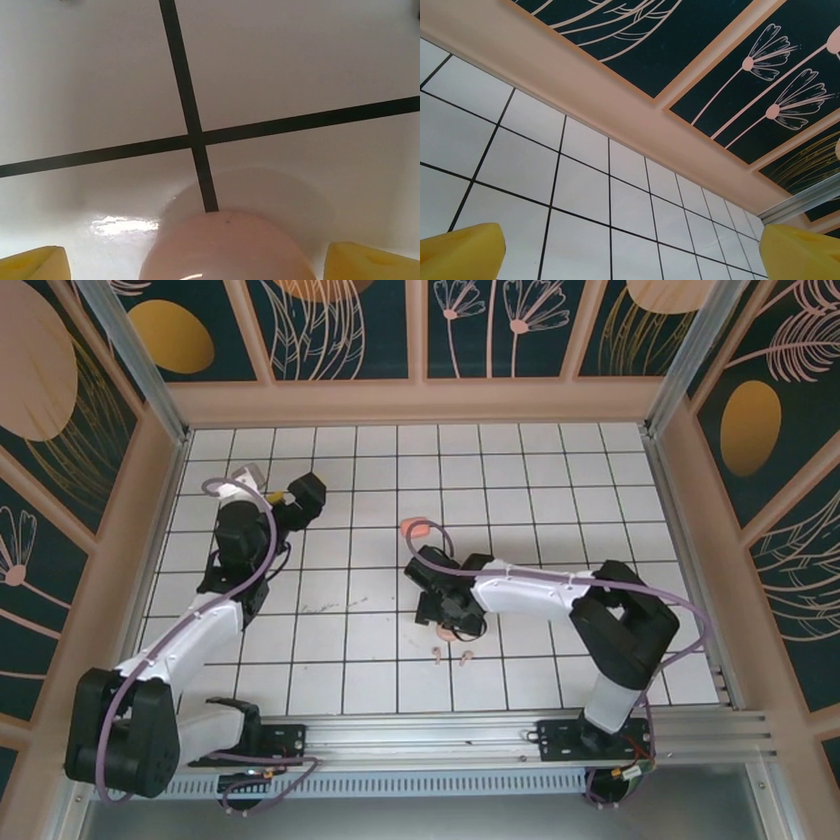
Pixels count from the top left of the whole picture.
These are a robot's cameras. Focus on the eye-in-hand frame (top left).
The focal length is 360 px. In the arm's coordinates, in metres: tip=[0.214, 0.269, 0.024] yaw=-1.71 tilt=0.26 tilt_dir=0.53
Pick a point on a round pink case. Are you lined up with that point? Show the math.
Round pink case: pixel (229, 272)
Spot straight below the gripper: (197, 256)
Gap right in the image ≈ 0.008 m
Gap up in the image ≈ -0.003 m
Image right, in the arm's axes = (cos(yaw), sin(yaw)) = (cos(-1.71), sin(-1.71)) = (-0.139, -0.990)
Image up, in the arm's axes = (-sin(yaw), cos(yaw)) = (0.990, -0.139)
Move = gap right · image right + gap up · image up = 0.008 · (-0.139, -0.990) + (-0.003) · (0.990, -0.139) = (-0.004, -0.008) m
Goal = tip + move = (0.214, 0.269) + (-0.004, -0.008) = (0.210, 0.261) m
Length of the move = √((-0.004)² + (-0.008)²) = 0.009 m
Lined up (within 0.02 m)? 0.009 < 0.02, so yes
